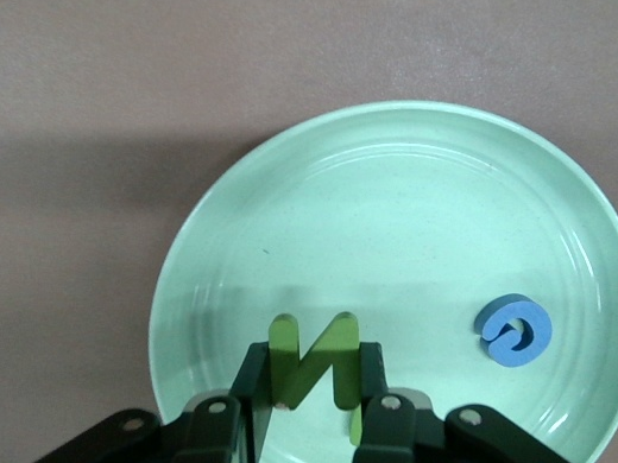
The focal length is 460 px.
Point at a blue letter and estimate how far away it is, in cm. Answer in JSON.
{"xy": [515, 331], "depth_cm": 19.8}
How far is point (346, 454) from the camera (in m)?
0.21
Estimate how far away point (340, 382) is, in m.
0.15
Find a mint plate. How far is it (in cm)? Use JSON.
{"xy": [396, 200], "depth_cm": 19.1}
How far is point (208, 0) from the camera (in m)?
0.18
